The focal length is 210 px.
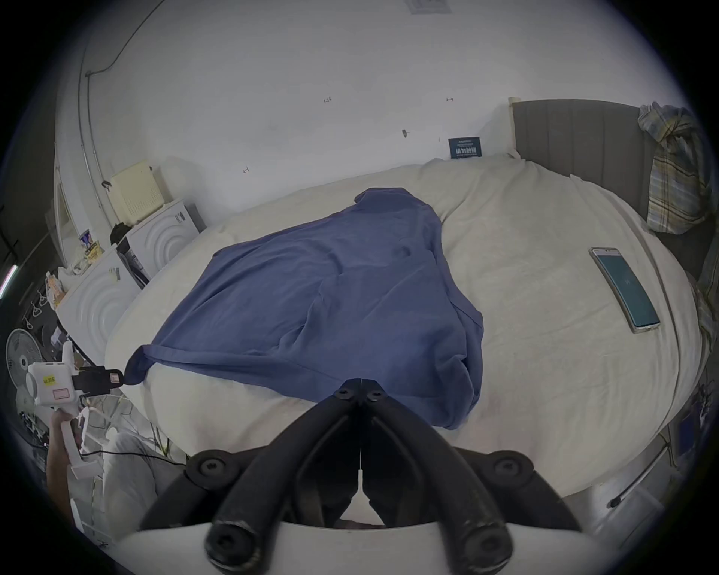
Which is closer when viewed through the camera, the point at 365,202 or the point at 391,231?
the point at 391,231

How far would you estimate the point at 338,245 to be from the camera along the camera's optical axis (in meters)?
0.390

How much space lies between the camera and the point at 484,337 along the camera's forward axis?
0.190 meters

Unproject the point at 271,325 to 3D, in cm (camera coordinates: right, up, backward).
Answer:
(-12.2, -5.2, -27.6)

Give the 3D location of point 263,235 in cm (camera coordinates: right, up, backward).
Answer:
(-29.3, 16.1, -60.0)

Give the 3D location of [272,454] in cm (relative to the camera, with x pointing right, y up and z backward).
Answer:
(-2.6, -5.1, -4.8)

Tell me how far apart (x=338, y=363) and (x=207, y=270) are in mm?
517

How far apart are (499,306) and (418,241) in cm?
16.0

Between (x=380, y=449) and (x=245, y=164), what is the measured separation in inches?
60.09

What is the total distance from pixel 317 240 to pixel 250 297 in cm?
17.6

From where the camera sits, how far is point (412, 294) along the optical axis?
23.9 cm

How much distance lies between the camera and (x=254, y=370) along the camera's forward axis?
0.213m

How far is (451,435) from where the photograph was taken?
0.134 metres

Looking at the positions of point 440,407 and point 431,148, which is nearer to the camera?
point 440,407

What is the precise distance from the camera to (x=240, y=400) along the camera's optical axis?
0.198 meters

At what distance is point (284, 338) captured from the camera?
243 millimetres

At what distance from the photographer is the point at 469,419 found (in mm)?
139

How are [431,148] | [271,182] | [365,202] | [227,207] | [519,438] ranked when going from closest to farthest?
[519,438]
[365,202]
[431,148]
[271,182]
[227,207]

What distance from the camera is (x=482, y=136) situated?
813 millimetres

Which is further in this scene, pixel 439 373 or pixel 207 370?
pixel 207 370

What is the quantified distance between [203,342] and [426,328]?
0.343 m

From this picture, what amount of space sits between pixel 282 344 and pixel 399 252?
0.695 ft

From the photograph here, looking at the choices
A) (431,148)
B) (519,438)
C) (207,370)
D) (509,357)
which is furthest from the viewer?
(431,148)
